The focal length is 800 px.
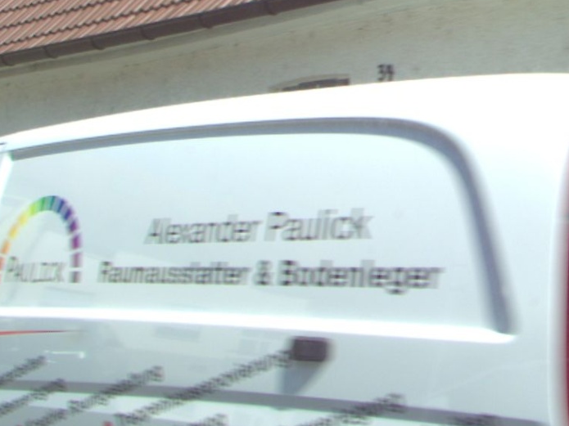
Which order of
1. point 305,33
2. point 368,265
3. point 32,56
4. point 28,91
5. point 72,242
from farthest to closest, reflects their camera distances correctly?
point 28,91
point 32,56
point 305,33
point 72,242
point 368,265

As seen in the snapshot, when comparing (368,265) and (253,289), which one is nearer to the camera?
(368,265)

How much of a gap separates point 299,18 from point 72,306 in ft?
12.3

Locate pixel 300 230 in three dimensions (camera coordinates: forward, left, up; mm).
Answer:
(2096, -46, -43)

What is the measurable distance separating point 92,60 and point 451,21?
402cm

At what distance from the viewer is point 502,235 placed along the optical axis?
1.57 meters

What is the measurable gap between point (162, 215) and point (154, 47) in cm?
508

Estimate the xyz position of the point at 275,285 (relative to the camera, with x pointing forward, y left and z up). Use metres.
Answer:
(2.10, 0.02, -0.18)

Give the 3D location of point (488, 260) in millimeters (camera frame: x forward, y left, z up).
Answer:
(1684, -434, -99)

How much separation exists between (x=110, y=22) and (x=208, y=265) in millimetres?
6087

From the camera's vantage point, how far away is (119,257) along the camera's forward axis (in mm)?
2637

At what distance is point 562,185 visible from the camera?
1.60m

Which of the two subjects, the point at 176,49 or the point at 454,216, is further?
the point at 176,49

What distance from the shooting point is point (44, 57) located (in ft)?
27.6

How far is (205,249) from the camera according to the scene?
237cm

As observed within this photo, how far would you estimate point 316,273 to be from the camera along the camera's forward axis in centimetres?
201

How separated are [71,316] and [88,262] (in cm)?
17

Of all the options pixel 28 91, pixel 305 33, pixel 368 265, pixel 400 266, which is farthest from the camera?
pixel 28 91

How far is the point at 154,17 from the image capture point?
7320 mm

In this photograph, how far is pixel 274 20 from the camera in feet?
20.5

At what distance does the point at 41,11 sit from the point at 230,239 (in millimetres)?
7968

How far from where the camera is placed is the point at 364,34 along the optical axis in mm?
5802

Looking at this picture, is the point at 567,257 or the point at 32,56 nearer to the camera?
the point at 567,257
